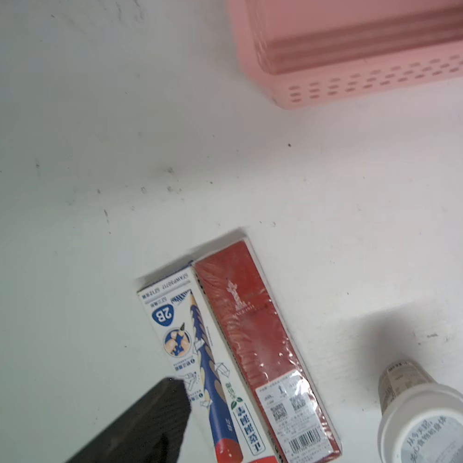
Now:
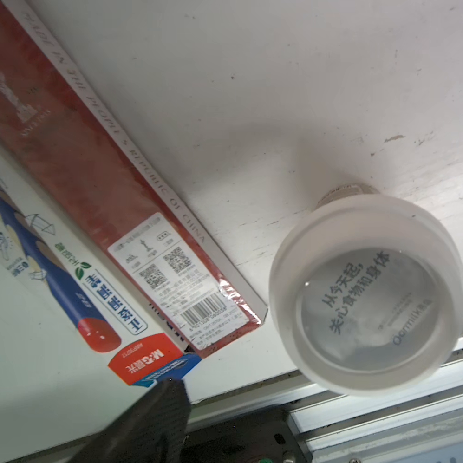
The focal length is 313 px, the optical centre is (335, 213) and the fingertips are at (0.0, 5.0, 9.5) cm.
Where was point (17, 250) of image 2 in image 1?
[200, 384]
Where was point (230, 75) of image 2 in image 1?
[347, 292]
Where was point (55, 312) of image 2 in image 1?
[204, 431]
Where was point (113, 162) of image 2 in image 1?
[279, 338]
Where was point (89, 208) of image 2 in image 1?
[255, 363]
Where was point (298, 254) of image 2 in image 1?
[401, 416]
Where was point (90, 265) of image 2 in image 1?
[242, 400]
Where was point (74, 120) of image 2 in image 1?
[265, 312]
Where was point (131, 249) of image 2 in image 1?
[270, 391]
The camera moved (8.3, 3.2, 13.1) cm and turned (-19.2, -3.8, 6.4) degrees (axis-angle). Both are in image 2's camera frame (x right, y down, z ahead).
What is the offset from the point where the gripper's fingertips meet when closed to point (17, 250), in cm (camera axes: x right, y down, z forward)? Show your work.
In image 1: (200, 384)
Lens distortion: small
With the camera's turn undone = (200, 384) rotated by (19.2, 3.8, -6.4) degrees = (250, 274)
Shift in x = 250 - 17 = 233 px
Pixels from centre = 250 - 335 = -85 px
Depth = (focal length · move right - pixels from centre · move ahead) / shift = (313 · 8.3 - (-85) · 13.1) / 233 = (2597.9 - (-1113.5)) / 233 = 3711.4 / 233 = 15.9 cm
Right of the camera = (x - centre x) · depth / focal length = (17 - 335) · 15.9 / 313 = -16.2 cm
Down from the camera = (y - centre y) · depth / focal length = (250 - 213) · 15.9 / 313 = 1.9 cm
From the fingertips = (right, down, depth) - fingertips = (-16.2, 1.9, 15.9) - (0.0, 5.0, 9.5) = (-16.2, -3.1, 6.4) cm
If I closed now, would that point be between the fingertips? no
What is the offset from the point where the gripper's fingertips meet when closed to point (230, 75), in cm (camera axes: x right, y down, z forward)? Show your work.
In image 1: (347, 292)
Lens distortion: small
With the camera's turn undone = (347, 292) rotated by (19.2, 3.8, -6.4) degrees = (370, 183)
Shift in x = 370 - 230 = 140 px
Pixels from centre = 370 - 335 = 35 px
Depth = (focal length · move right - pixels from centre · move ahead) / shift = (313 · 8.3 - 35 · 13.1) / 140 = (2597.9 - 458.5) / 140 = 2139.4 / 140 = 15.3 cm
Right of the camera ≈ -5.1 cm
Down from the camera ≈ -6.3 cm
From the fingertips = (right, down, depth) - fingertips = (-5.1, -6.3, 15.3) - (0.0, 5.0, 9.5) = (-5.1, -11.3, 5.8) cm
If I closed now, would that point be between the fingertips? no
